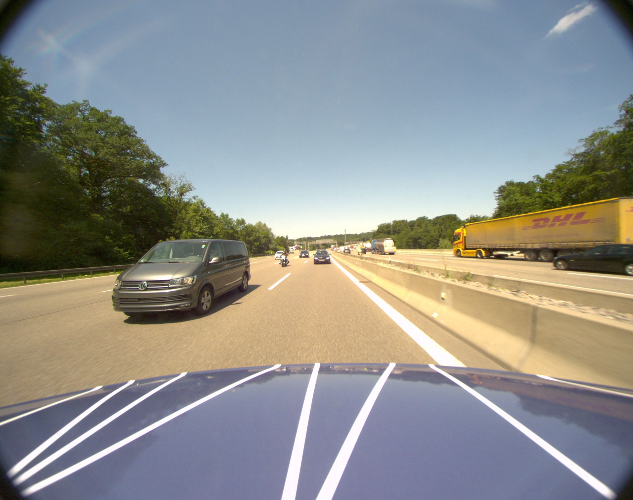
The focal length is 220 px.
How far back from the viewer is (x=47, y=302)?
27.3 ft

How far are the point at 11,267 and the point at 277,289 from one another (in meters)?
31.7

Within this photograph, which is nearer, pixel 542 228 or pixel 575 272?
pixel 575 272

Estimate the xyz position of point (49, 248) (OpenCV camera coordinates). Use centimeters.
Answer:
(-2796, -44, 2322)

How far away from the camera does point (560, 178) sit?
5720 cm

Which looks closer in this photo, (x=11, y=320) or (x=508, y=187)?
(x=11, y=320)

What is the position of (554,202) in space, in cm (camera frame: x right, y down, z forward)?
(5414, -1141, 5077)

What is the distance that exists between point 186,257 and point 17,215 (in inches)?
1272

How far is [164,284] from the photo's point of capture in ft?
15.6

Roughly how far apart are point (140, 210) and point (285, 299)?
44.6m

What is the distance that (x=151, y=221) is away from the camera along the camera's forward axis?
138 ft

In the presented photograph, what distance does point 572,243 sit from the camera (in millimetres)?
15193

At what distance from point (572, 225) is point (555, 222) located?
3.87 feet

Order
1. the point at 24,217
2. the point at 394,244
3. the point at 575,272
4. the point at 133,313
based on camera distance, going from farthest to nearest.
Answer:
the point at 394,244 > the point at 24,217 > the point at 575,272 > the point at 133,313

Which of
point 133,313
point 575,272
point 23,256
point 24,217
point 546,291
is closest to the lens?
point 133,313

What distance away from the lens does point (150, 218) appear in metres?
40.0

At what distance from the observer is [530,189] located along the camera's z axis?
59723mm

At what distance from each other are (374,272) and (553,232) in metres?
16.5

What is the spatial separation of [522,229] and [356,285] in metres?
18.5

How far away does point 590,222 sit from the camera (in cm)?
1409

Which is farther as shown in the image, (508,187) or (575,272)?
(508,187)

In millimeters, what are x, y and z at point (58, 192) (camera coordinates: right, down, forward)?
(-28579, -6533, 24449)

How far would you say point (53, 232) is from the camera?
77.5ft
